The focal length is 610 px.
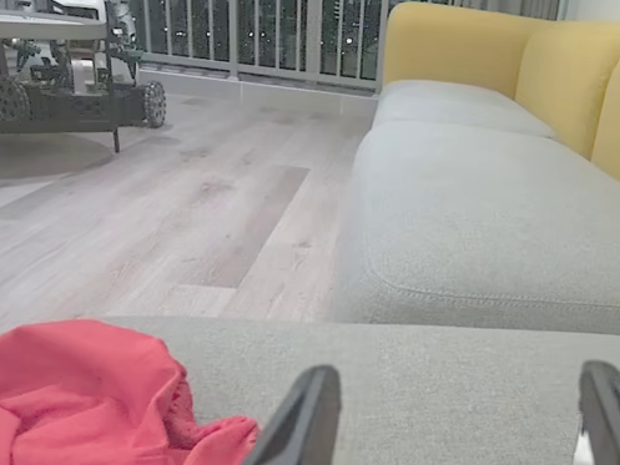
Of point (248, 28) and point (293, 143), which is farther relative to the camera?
point (248, 28)

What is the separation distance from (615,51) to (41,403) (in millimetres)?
1720

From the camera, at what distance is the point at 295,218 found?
1.977m

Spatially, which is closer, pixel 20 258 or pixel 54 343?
pixel 54 343

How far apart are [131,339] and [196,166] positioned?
221.1cm

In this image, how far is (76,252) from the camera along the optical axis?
5.346ft

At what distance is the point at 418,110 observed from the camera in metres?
1.904

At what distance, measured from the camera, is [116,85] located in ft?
10.105

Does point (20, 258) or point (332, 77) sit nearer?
point (20, 258)

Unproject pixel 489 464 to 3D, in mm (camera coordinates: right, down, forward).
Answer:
(94, 124, 305)

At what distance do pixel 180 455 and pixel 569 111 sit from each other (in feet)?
6.081

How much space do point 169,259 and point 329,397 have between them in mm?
1547

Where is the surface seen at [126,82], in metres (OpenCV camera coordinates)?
(-0.812, -0.671, 3.199)

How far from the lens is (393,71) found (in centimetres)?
298.1

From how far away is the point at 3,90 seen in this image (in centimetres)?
292.6

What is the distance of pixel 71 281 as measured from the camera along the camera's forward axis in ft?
4.823

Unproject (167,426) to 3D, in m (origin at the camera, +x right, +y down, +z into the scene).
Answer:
(-0.072, 0.099, 0.323)

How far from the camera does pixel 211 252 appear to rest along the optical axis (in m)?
1.668

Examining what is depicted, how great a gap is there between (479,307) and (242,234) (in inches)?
47.65

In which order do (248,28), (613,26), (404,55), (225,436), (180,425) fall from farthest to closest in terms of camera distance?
(248,28) → (404,55) → (613,26) → (180,425) → (225,436)

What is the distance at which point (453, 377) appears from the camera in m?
0.401

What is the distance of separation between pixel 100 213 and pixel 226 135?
1264 mm

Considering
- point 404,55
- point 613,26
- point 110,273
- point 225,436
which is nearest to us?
point 225,436
